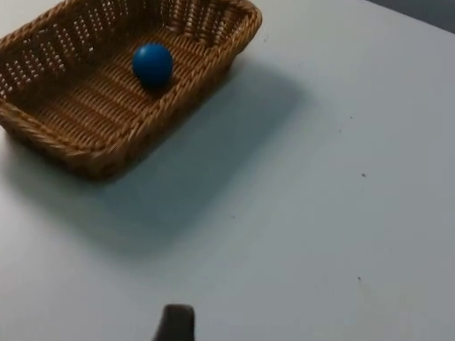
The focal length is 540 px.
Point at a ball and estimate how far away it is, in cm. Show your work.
Location: (151, 65)
Endpoints: (148, 44), (158, 92)
Size in the image = √((158 − 148)² + (92 − 44)²) = 49 px
Actual size ≈ 5.2 cm
Depth = focal length × actual size ÷ size in the image = 540 × 5.2 ÷ 49 = 57.3 cm
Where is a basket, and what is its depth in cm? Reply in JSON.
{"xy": [30, 123], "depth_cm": 47.6}
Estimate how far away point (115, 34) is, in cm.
65.7
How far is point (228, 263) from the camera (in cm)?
46.3
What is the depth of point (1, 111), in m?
0.49
